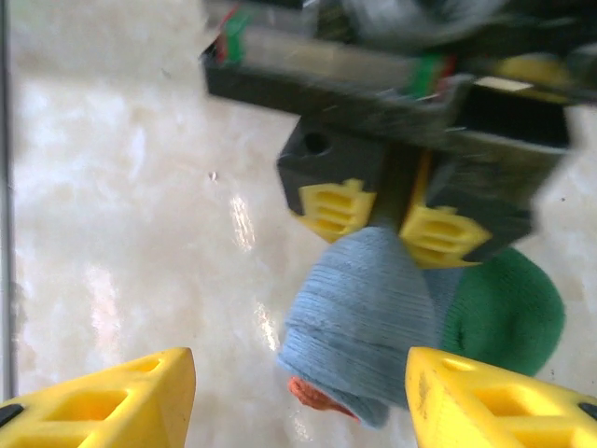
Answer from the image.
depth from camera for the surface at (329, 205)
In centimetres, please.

10.2 centimetres.

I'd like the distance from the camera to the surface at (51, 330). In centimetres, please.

14.3 centimetres.

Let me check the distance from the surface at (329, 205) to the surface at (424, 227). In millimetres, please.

26 millimetres.

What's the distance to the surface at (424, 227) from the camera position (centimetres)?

9.4 centimetres.

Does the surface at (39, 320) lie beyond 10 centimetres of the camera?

Yes.

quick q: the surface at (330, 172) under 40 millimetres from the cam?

No.

